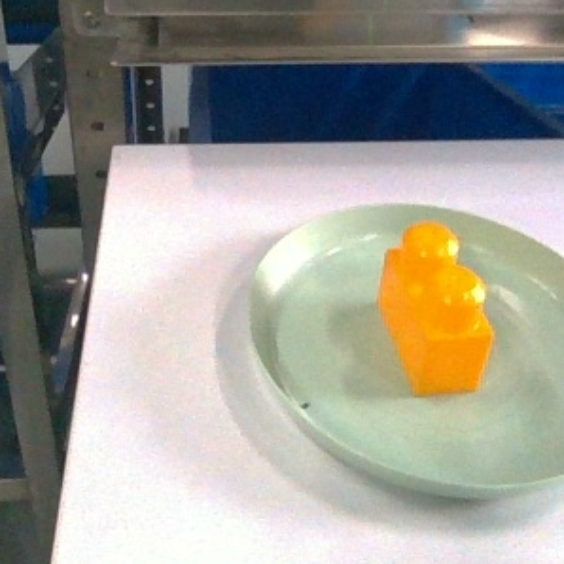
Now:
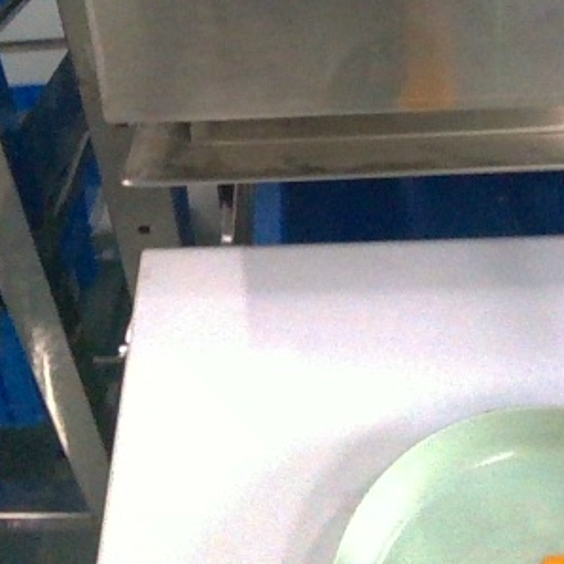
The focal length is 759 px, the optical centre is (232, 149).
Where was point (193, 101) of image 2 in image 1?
[166, 0]
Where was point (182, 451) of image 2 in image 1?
[148, 244]
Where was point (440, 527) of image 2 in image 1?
[326, 272]
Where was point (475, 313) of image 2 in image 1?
[354, 178]
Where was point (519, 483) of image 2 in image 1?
[379, 252]
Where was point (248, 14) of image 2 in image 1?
out of view
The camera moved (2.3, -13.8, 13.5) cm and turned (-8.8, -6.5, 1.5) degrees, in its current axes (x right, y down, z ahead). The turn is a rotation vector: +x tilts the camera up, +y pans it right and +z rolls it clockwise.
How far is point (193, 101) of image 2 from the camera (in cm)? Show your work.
Same point in image 1: (166, 0)
Lens distortion: small
With the camera's turn undone = (166, 0) rotated by (8.8, 6.5, -1.5) degrees = (246, -124)
Disparity in y = -124 - 101 = -225 px
Pixels from centre = -124 - 149 = -273 px
Depth = (focal length * move down - pixels from centre * move ahead) / disparity = (759 * (-13.8) - (-273) * 13.5) / (-225) = (-10474.2 - (-3685.5)) / (-225) = -6788.7 / (-225) = 30.2 cm
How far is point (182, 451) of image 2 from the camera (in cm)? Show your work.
Same point in image 1: (148, 244)
Lens distortion: small
With the camera's turn undone = (148, 244) rotated by (8.8, 6.5, -1.5) degrees = (236, 128)
Disparity in y = 128 - 451 = -323 px
Pixels from centre = 128 - 149 = -21 px
Depth = (focal length * move down - pixels from centre * move ahead) / disparity = (759 * (-13.8) - (-21) * 13.5) / (-323) = (-10474.2 - (-283.5)) / (-323) = -10190.7 / (-323) = 31.6 cm
